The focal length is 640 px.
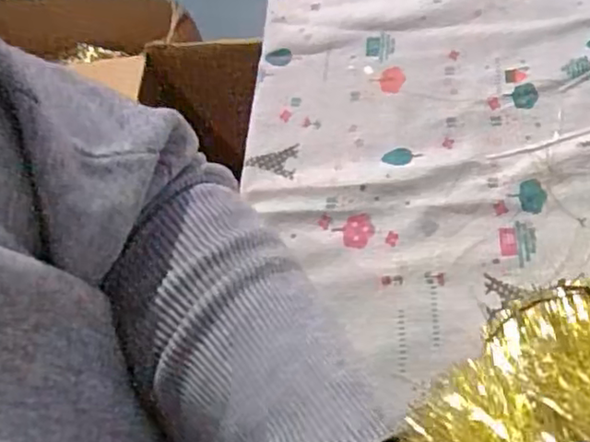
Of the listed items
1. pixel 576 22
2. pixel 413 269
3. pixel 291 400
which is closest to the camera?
pixel 291 400

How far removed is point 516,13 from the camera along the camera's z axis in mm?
436

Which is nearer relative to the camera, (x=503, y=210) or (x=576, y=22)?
(x=503, y=210)

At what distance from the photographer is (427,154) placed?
1.282 ft

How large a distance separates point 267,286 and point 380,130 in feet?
0.53

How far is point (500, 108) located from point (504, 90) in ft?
0.05

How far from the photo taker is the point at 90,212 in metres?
0.28

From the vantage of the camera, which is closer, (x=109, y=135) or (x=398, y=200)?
(x=109, y=135)

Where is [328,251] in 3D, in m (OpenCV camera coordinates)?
(0.022, 0.016, 0.376)

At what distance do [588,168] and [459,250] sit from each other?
3.74 inches

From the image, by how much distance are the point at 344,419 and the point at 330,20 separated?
31.6cm

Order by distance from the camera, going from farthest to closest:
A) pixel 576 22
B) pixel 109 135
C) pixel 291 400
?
pixel 576 22 → pixel 109 135 → pixel 291 400

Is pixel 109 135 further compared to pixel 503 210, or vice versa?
pixel 503 210

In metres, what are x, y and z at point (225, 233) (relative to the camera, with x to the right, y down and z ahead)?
(-0.030, 0.004, 0.312)

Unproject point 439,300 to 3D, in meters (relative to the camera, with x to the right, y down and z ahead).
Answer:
(0.079, 0.042, 0.346)

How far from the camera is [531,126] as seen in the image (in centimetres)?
38.5

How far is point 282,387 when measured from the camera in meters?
0.26

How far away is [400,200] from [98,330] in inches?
6.92

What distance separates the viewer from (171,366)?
0.29m

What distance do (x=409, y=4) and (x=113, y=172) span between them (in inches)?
10.68

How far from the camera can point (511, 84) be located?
403 mm

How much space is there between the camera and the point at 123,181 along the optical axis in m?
0.29

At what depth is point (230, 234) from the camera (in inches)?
12.23
